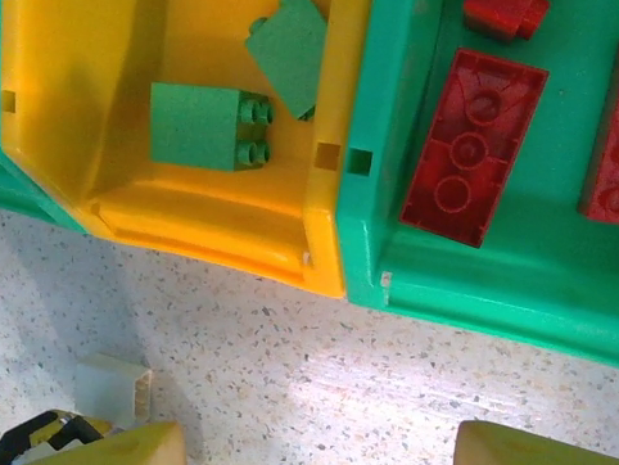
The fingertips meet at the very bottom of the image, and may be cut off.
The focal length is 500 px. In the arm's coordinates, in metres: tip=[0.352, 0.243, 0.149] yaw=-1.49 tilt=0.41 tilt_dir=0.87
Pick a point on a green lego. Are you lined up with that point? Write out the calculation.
Green lego: at (285, 43)
Going straight down, the gripper lands at: (397, 308)
Offset right in the picture ≈ -0.047 m
Offset up in the picture ≈ 0.101 m
Picture right, in the arm's axes = (cos(yaw), sin(yaw)) = (cos(-1.49), sin(-1.49)) = (0.081, -0.997)
Picture up, in the arm's axes = (-sin(yaw), cos(yaw)) = (0.997, 0.081)
Move = offset right · picture right + offset up · picture up = -0.047 · (0.081, -0.997) + 0.101 · (0.997, 0.081) = (0.097, 0.055) m
Goal = tip + move = (0.352, 0.243) + (0.097, 0.055) = (0.449, 0.298) m
Distance to move = √(0.097² + 0.055²) = 0.112 m
Lined up (within 0.02 m)? 0.112 ≥ 0.02, so no
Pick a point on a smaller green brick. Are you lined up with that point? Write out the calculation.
Smaller green brick: at (211, 127)
Going straight down, the gripper lands at: (397, 308)
Offset right in the picture ≈ -0.074 m
Offset up in the picture ≈ 0.068 m
Picture right, in the arm's axes = (cos(yaw), sin(yaw)) = (cos(-1.49), sin(-1.49)) = (0.081, -0.997)
Picture up, in the arm's axes = (-sin(yaw), cos(yaw)) = (0.997, 0.081)
Move = offset right · picture right + offset up · picture up = -0.074 · (0.081, -0.997) + 0.068 · (0.997, 0.081) = (0.062, 0.079) m
Goal = tip + move = (0.352, 0.243) + (0.062, 0.079) = (0.414, 0.322) m
Distance to move = √(0.062² + 0.079²) = 0.100 m
Lined up (within 0.02 m)? 0.100 ≥ 0.02, so no
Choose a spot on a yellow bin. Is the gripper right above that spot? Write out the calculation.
Yellow bin: at (102, 23)
Going straight down, the gripper lands at: (397, 308)
Offset right in the picture ≈ -0.117 m
Offset up in the picture ≈ 0.110 m
Picture right, in the arm's axes = (cos(yaw), sin(yaw)) = (cos(-1.49), sin(-1.49)) = (0.081, -0.997)
Picture up, in the arm's axes = (-sin(yaw), cos(yaw)) = (0.997, 0.081)
Move = offset right · picture right + offset up · picture up = -0.117 · (0.081, -0.997) + 0.110 · (0.997, 0.081) = (0.100, 0.126) m
Goal = tip + move = (0.352, 0.243) + (0.100, 0.126) = (0.452, 0.369) m
Distance to move = √(0.100² + 0.126²) = 0.161 m
Lined up (within 0.02 m)? 0.161 ≥ 0.02, so no
